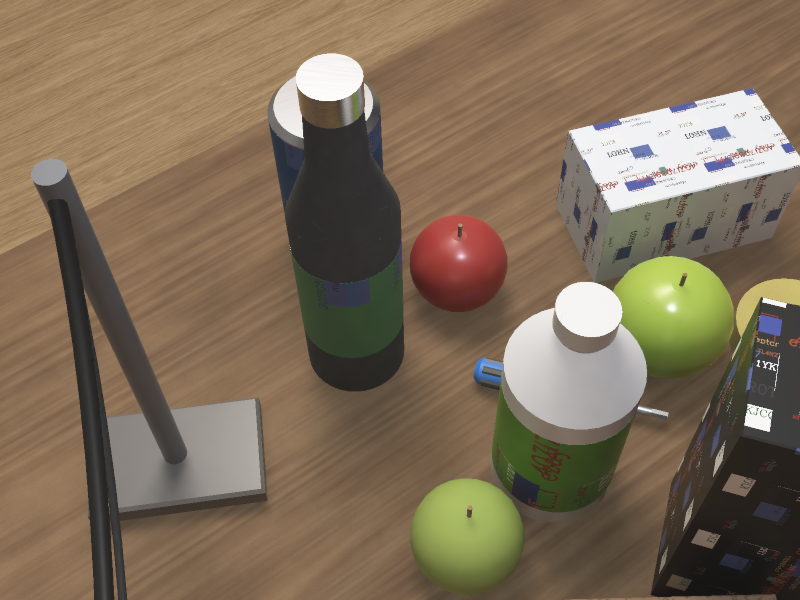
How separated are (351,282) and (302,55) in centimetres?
146.9

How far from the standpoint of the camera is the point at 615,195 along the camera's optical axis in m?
0.616

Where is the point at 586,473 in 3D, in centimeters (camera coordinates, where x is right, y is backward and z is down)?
(9.6, -52.7, 8.9)

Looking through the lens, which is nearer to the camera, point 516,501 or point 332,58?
point 332,58

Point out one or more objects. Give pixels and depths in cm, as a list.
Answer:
- box (675,182): 62.1 cm

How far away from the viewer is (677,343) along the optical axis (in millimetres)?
582

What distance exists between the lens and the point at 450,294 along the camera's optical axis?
2.048 ft

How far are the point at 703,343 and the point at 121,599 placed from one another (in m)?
0.344

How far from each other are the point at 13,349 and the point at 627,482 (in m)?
0.387

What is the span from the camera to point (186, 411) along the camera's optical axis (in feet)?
1.988

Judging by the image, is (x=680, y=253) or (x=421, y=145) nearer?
(x=680, y=253)

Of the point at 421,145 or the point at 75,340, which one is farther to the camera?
the point at 421,145

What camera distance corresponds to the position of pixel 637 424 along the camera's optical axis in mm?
613

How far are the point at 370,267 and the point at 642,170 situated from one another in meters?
0.201

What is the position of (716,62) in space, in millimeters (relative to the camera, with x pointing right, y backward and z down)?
(242, -785, -182)

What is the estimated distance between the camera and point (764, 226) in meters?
0.674

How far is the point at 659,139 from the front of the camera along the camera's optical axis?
0.641 m

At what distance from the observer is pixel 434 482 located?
1.949 ft
